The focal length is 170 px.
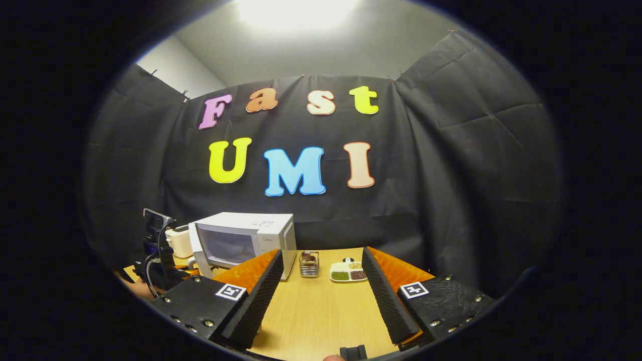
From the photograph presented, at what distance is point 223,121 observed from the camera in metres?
0.889

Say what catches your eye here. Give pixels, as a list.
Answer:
- microwave [251,235]
- door [199,256]

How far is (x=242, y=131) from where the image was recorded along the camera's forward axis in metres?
0.890

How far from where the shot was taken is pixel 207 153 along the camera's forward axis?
0.863m

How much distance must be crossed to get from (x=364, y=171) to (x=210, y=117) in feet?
3.836

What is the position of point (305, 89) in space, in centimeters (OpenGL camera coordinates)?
(-12.0, 75.0, -94.0)

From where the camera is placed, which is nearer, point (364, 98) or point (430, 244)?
point (430, 244)

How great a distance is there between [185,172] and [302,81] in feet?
3.695

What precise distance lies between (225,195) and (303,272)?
2.257 feet

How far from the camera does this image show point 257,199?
863mm

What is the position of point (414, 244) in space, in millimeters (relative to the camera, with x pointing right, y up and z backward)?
(516, -391, -744)

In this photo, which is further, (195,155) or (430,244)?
(195,155)

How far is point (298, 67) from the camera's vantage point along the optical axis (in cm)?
180.3

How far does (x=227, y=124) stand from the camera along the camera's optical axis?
888mm

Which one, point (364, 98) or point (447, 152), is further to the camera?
point (364, 98)

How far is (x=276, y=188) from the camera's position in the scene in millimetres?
874

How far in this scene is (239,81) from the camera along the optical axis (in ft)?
6.187

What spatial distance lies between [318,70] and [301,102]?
1.686m
